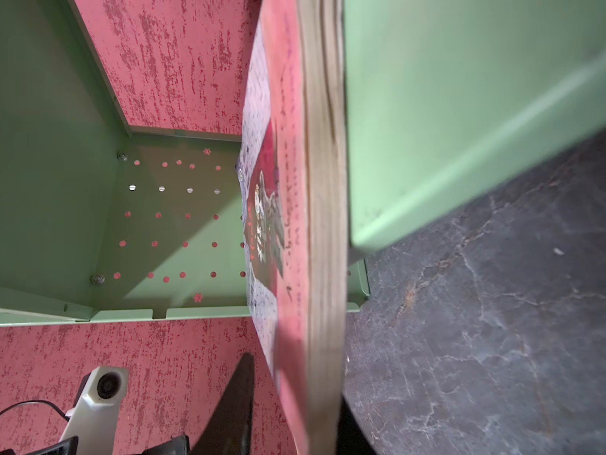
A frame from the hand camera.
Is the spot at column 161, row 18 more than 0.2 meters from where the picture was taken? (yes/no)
Yes
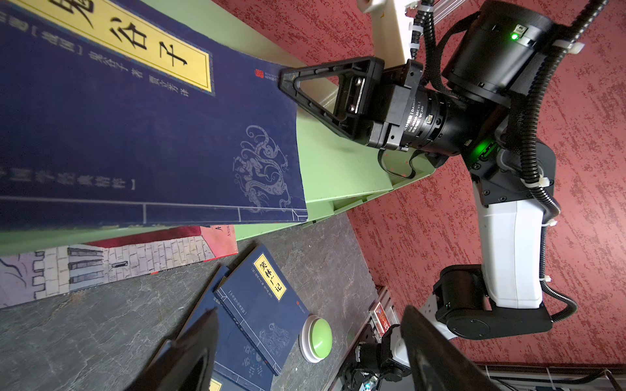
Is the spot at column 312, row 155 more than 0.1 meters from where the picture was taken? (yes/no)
Yes
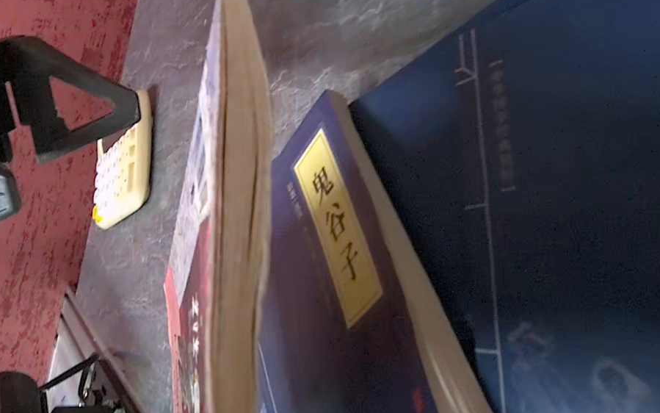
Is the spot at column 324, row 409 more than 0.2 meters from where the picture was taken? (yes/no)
Yes
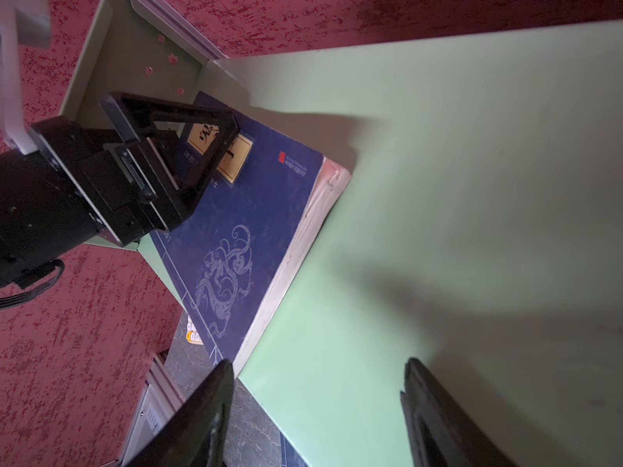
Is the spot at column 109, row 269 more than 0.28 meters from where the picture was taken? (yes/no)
Yes
